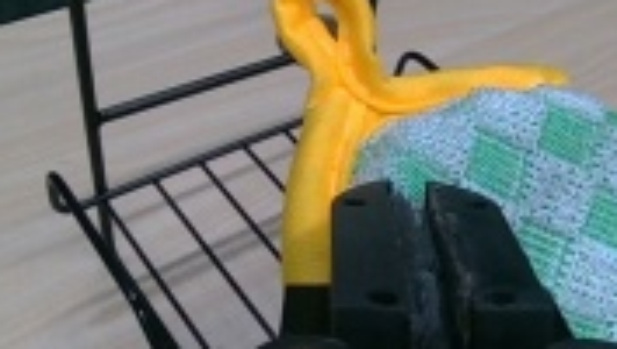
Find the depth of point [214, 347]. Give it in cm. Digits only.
25.2

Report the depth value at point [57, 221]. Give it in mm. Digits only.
284

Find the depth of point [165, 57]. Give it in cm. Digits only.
36.1

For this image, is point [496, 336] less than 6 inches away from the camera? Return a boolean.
true

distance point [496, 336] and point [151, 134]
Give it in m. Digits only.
0.261

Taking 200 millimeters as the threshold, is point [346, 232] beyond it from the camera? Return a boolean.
false

